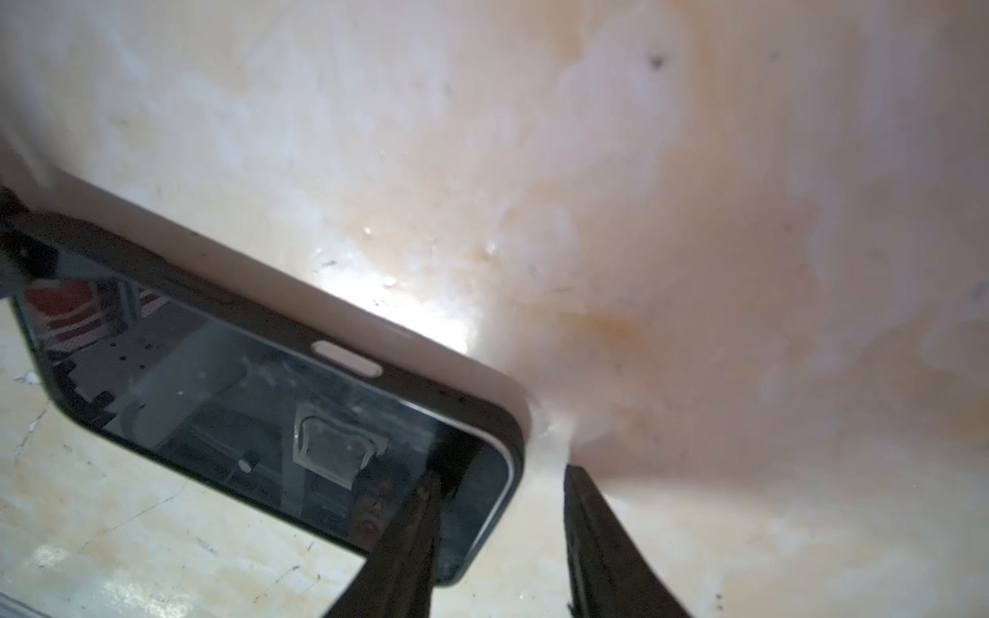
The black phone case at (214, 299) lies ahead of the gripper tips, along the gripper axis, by 21 millimeters.
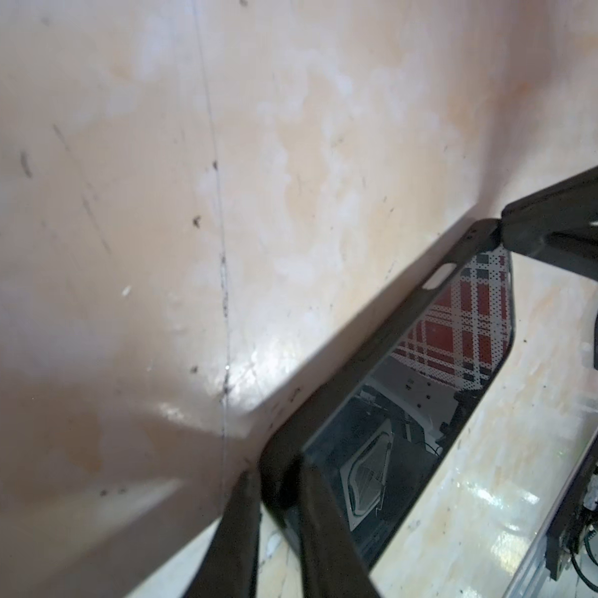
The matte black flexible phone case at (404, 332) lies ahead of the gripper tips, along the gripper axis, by 40 millimeters.
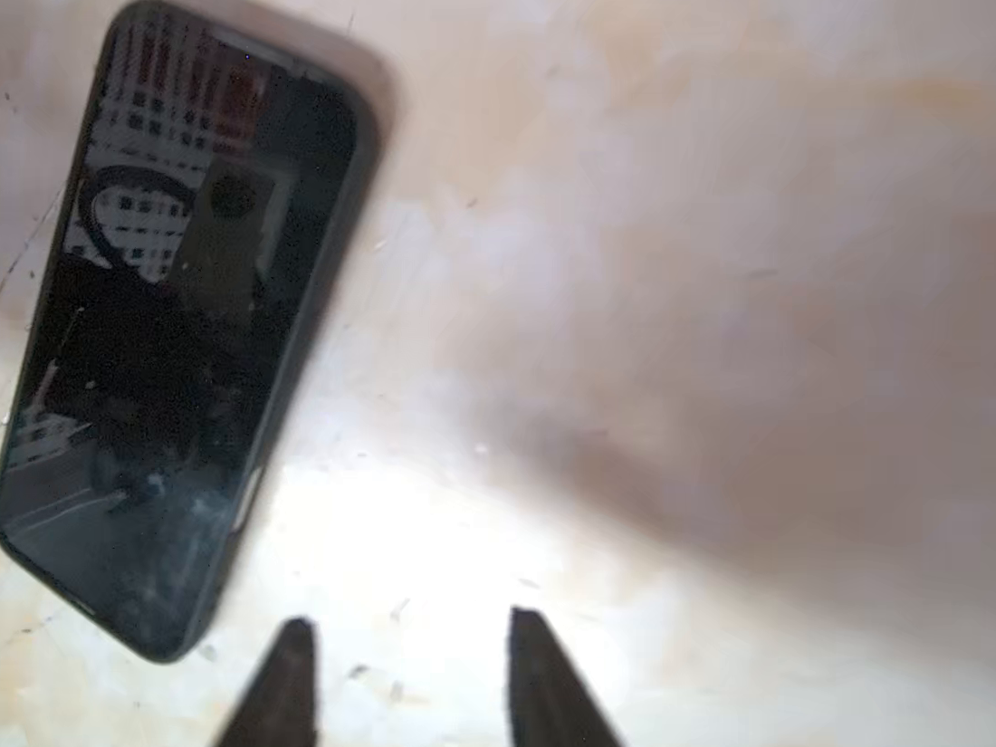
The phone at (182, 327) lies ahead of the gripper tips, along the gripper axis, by 75 millimeters.
